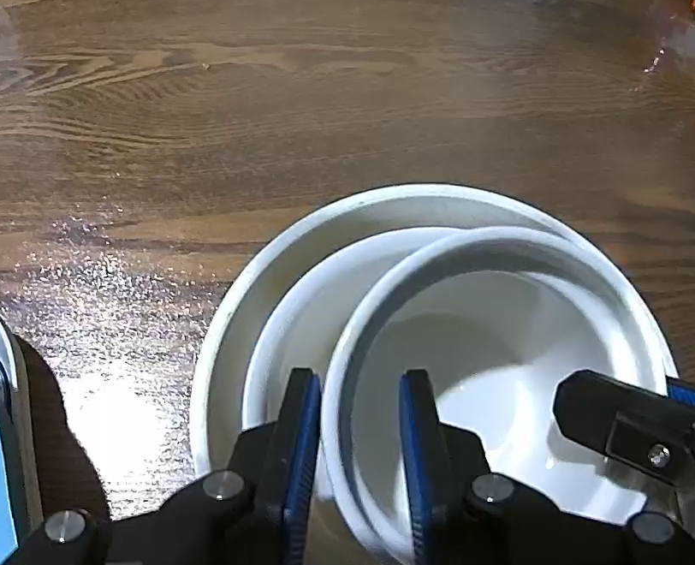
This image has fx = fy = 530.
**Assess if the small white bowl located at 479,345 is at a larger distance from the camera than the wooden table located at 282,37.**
no

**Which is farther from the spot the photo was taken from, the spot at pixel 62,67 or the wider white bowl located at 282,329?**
spot at pixel 62,67

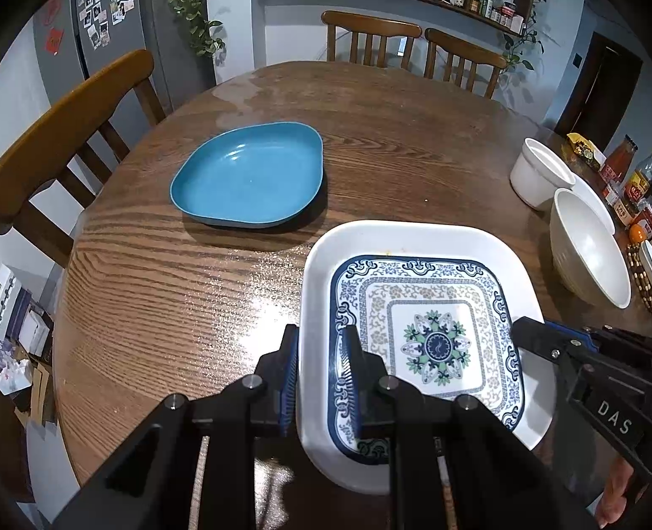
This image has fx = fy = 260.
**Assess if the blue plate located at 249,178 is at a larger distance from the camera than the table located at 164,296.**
yes

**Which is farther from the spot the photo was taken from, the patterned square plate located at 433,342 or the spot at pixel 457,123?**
spot at pixel 457,123

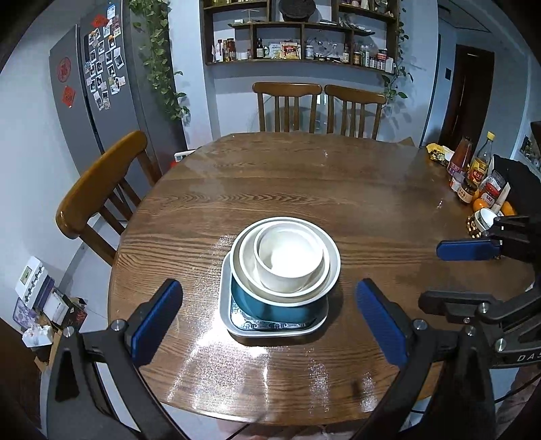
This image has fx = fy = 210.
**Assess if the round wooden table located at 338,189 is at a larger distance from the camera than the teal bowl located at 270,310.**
yes

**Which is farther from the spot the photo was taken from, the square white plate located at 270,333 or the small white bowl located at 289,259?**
small white bowl

